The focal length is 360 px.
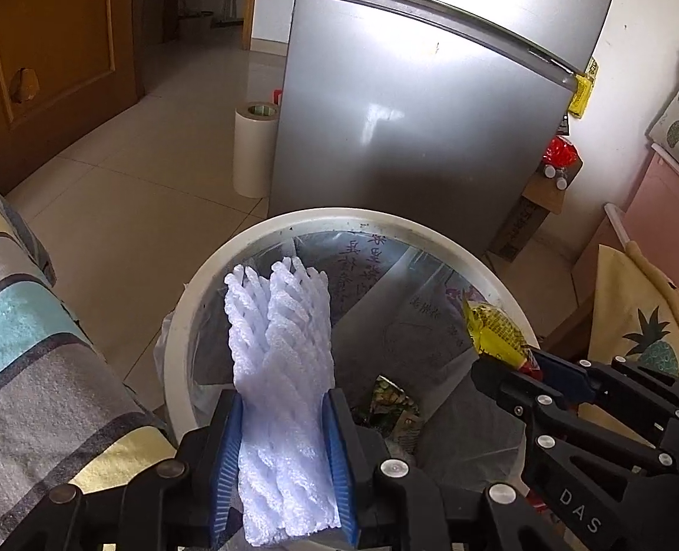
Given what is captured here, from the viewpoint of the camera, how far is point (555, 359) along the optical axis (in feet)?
0.51

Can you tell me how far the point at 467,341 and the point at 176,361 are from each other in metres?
0.22

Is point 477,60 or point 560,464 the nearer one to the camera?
point 560,464

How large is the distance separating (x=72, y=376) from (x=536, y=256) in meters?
1.31

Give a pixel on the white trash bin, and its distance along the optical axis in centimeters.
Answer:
[290, 223], 24.9 centimeters

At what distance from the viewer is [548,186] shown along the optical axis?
83.3 cm

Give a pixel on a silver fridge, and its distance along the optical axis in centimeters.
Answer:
(425, 89), 51.9 centimeters

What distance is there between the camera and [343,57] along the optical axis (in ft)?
1.71

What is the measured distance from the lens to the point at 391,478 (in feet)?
0.23

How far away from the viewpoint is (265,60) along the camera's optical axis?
1944 millimetres

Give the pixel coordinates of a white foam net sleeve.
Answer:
[281, 365]

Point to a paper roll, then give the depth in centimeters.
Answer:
(251, 146), 85.3 centimeters

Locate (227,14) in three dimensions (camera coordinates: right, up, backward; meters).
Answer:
(-0.906, 2.447, -2.587)

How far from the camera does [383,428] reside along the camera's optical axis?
32.4 centimetres

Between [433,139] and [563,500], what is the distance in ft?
1.93

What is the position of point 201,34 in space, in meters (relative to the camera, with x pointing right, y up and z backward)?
(-1.018, 2.002, -2.314)

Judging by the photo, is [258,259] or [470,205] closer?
[258,259]

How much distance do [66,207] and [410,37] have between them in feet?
3.21

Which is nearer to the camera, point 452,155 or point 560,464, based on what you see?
point 560,464

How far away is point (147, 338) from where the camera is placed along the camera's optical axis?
2.114 ft

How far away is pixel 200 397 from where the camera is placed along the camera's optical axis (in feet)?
0.59
